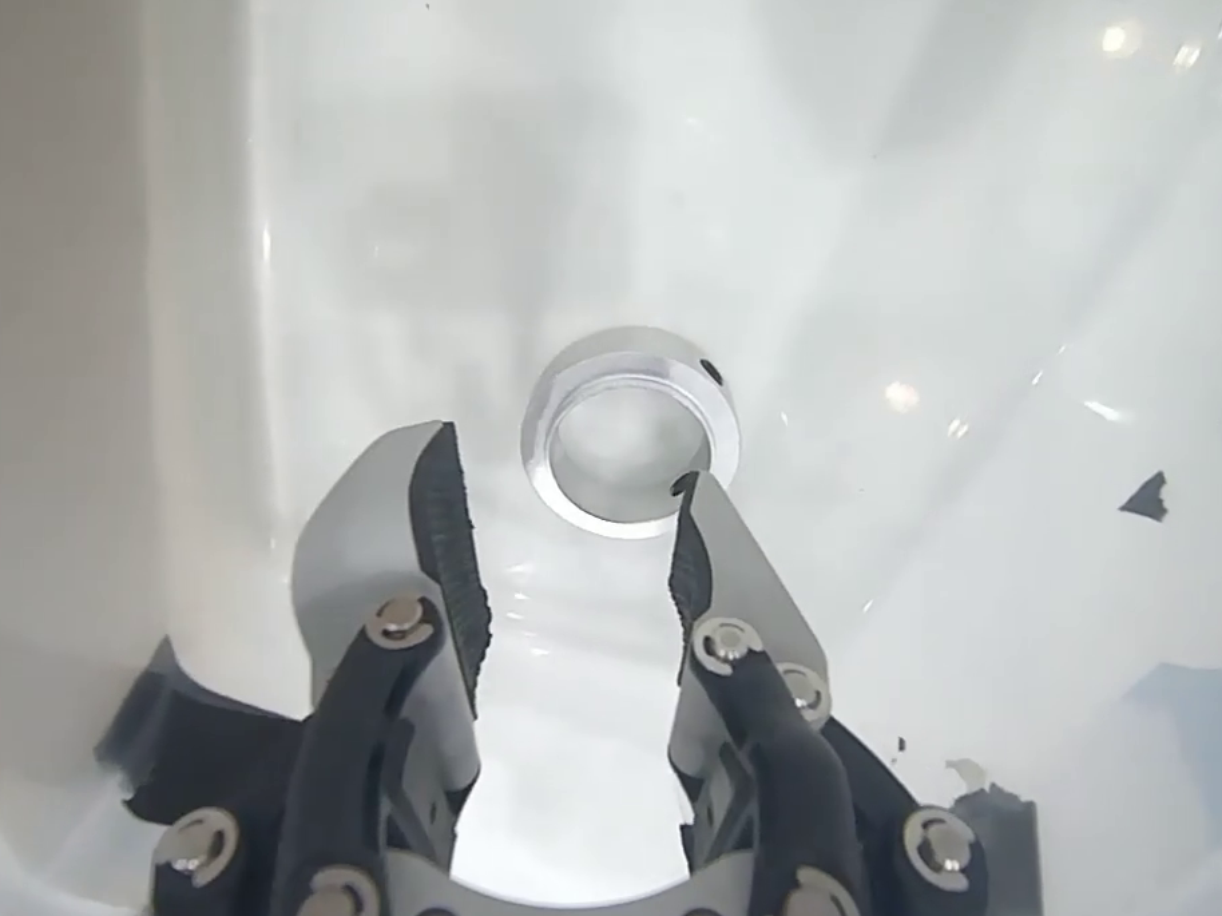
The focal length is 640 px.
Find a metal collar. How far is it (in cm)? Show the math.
Position in the image: (631, 435)
Edges: (541, 498), (712, 365)
Apparent span = sqrt((712 - 541)^2 + (498 - 365)^2) = 217 px
True span: about 5.1 cm
Depth = focal length * true span / apparent span = 640 * 5.1 / 217 = 15.0 cm
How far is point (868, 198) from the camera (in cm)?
12.4
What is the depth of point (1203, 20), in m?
0.102
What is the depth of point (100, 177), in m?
0.111
